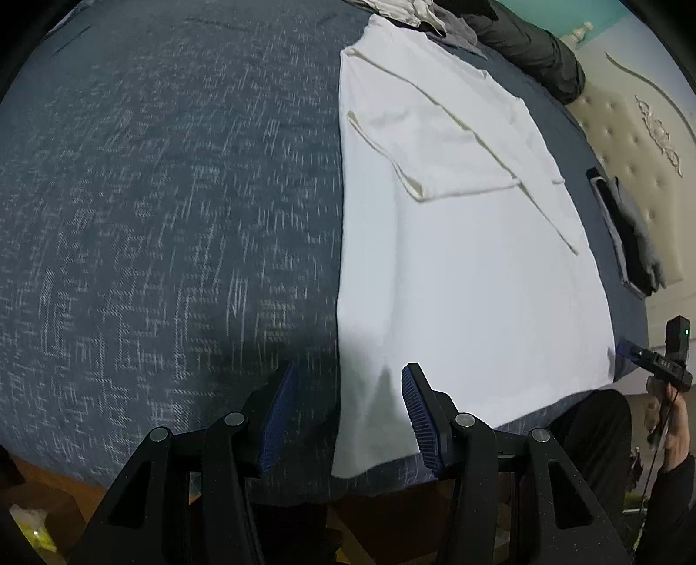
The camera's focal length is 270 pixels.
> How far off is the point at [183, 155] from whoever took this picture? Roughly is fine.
~6 inches.
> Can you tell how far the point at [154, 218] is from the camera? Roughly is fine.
~5 inches.
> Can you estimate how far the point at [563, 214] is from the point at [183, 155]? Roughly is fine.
~22 inches.
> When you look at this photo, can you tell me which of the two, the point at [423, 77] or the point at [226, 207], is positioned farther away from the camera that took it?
The point at [423, 77].
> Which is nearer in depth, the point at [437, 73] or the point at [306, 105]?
The point at [306, 105].
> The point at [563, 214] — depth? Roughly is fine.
~14 inches.
